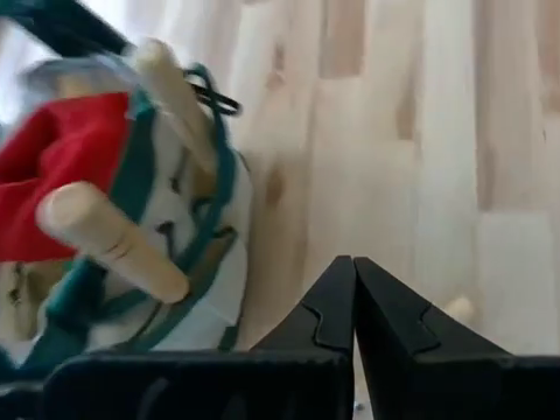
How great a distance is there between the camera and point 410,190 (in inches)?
10.76

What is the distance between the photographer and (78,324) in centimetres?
19.0

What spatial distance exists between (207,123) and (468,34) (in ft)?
0.77

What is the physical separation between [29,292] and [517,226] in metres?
0.30

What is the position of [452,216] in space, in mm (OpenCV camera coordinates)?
(121, 5, 255)

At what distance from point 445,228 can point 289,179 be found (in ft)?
0.43

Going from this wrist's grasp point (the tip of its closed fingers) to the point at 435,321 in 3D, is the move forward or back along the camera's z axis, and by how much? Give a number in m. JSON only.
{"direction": "back", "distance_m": 0.043}

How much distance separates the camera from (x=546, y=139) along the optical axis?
0.24m

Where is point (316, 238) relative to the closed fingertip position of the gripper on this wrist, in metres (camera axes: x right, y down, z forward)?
(0.008, 0.002, 0.184)

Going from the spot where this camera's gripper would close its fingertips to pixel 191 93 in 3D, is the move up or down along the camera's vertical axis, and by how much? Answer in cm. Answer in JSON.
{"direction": "up", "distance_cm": 7.4}

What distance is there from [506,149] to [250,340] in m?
0.23

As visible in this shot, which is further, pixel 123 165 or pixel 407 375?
pixel 123 165

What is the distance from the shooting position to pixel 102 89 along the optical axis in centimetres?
21.7

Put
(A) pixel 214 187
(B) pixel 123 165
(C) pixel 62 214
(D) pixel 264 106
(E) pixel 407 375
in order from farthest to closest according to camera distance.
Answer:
(D) pixel 264 106, (A) pixel 214 187, (B) pixel 123 165, (C) pixel 62 214, (E) pixel 407 375

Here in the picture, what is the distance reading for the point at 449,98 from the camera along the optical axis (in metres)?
0.28

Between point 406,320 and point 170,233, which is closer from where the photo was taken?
point 406,320

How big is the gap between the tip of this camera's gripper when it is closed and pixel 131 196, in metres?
0.12

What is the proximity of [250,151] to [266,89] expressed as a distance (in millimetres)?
64

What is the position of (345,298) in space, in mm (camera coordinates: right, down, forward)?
(14, 18, 77)

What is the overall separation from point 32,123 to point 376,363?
0.744ft

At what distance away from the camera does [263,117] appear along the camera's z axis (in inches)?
13.77

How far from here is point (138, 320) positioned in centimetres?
20.2

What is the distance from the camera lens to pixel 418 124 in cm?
28.7

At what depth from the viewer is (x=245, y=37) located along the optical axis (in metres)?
0.39

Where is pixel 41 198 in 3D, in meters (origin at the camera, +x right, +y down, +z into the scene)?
(-0.120, -0.006, 0.202)

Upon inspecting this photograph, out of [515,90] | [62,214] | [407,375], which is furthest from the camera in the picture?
[515,90]

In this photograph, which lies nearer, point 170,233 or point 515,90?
point 170,233
